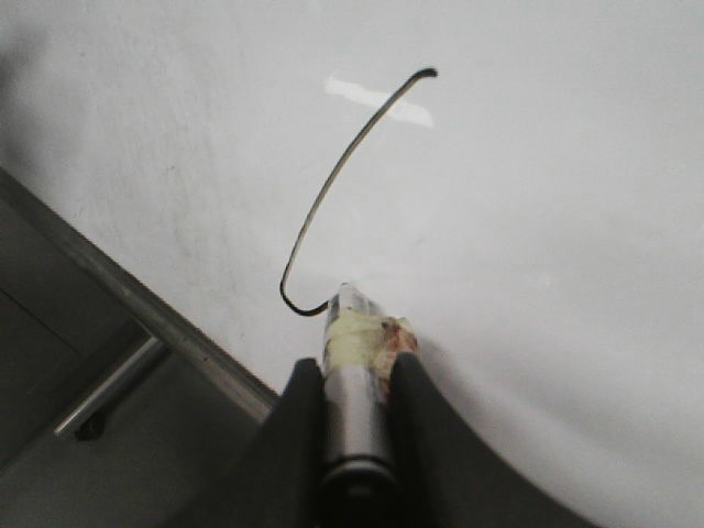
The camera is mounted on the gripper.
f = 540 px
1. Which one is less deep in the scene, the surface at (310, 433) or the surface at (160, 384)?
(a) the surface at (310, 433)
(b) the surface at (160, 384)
a
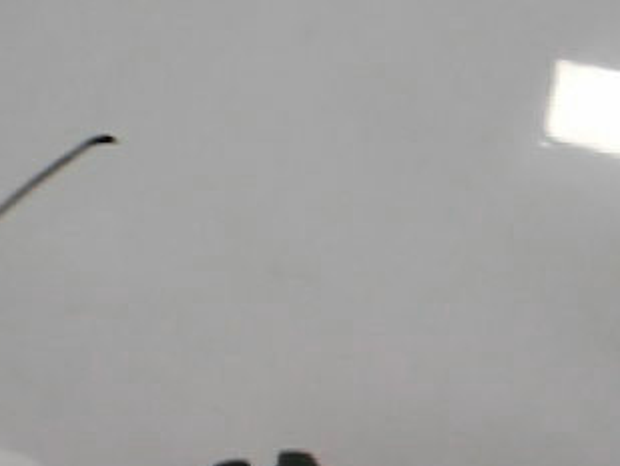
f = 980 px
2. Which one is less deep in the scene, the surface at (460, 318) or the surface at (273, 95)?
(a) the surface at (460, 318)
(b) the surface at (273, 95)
a
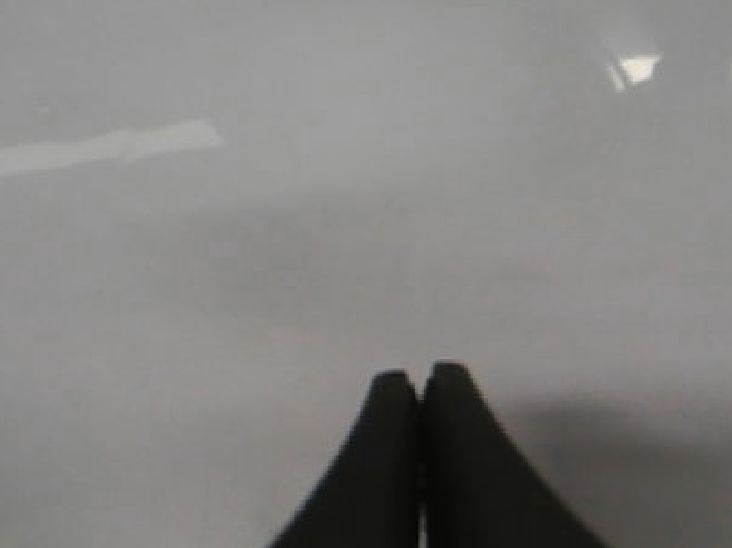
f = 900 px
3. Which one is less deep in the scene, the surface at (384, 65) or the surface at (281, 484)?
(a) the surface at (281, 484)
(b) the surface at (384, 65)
b
